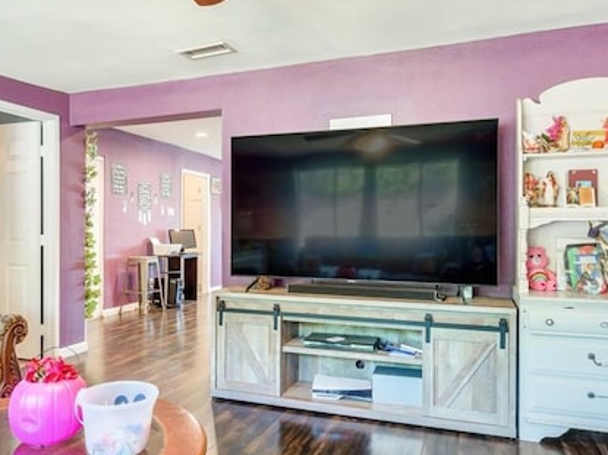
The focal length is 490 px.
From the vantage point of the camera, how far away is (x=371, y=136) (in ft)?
10.1

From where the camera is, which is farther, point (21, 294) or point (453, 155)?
point (21, 294)

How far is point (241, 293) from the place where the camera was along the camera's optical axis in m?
3.20

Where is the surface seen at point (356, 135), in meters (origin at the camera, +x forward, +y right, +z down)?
(3.10, 0.33, -0.59)

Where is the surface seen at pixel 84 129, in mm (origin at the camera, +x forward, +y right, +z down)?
(4463, -2062, -920)

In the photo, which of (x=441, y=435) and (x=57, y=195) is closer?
(x=441, y=435)

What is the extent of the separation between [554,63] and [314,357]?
2.40m

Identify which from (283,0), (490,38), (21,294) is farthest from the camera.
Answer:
(21,294)

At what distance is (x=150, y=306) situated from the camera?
6.44 metres

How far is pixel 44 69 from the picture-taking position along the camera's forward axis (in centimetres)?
360

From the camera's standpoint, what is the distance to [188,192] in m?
7.91

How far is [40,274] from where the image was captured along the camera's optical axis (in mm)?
4080

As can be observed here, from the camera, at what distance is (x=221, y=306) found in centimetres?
319

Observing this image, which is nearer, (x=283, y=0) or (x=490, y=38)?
(x=283, y=0)

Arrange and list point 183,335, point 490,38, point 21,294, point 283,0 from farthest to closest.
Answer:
point 183,335 > point 21,294 > point 490,38 > point 283,0

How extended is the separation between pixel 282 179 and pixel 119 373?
1950mm

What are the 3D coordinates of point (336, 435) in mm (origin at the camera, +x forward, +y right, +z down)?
(2685, 173, 1138)

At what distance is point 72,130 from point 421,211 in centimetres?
324

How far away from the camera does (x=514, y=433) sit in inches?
104

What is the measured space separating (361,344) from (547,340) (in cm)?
100

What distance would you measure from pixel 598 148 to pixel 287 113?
78.3 inches

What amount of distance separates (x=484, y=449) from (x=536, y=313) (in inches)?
29.5

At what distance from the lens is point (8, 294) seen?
4118 mm
